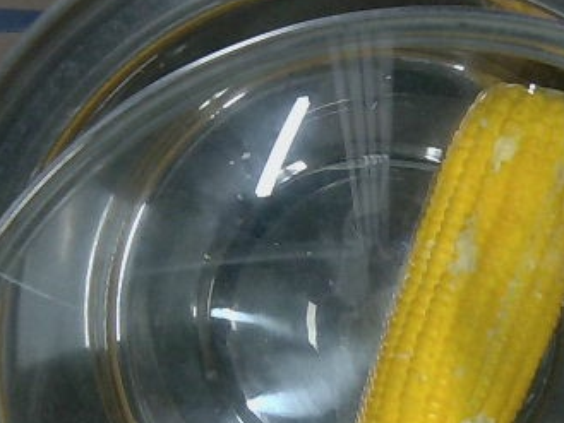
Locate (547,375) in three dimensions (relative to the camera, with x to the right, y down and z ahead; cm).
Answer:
(9.1, 5.6, 26.3)

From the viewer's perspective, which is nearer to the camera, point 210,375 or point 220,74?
point 220,74

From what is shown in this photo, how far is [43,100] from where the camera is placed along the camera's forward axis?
0.208m

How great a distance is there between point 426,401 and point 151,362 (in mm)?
80

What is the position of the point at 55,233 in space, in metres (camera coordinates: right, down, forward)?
(-0.054, 0.006, 0.199)

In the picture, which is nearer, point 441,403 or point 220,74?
point 220,74

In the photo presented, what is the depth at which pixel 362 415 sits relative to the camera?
0.251 m

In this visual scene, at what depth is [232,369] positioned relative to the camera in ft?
0.788

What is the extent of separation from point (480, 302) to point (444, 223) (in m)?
0.026

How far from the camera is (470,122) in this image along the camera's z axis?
0.236 metres

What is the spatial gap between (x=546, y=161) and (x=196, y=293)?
0.107 metres

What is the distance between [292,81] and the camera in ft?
0.636

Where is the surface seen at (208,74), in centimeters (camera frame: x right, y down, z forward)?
(-1.8, -3.3, 20.4)

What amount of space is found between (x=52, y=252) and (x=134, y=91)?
46 millimetres

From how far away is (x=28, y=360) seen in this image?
0.202m

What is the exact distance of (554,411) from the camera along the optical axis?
261 mm

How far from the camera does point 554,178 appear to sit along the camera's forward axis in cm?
22.1

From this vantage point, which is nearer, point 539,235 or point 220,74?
point 220,74

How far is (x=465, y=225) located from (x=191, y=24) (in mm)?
93

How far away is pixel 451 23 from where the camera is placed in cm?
19.2

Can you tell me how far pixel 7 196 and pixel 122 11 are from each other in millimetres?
55
